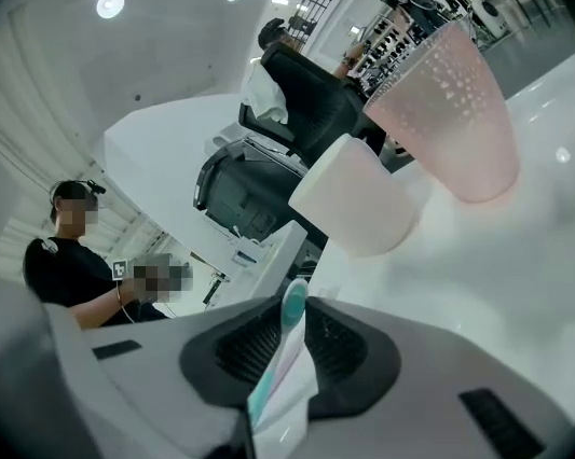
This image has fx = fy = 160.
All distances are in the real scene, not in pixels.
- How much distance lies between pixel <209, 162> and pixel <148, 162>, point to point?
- Best guess: 170.7 centimetres.
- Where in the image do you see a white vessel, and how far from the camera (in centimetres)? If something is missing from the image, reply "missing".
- <353, 195>, 11.1 centimetres
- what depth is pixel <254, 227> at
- 105.4 centimetres or so.
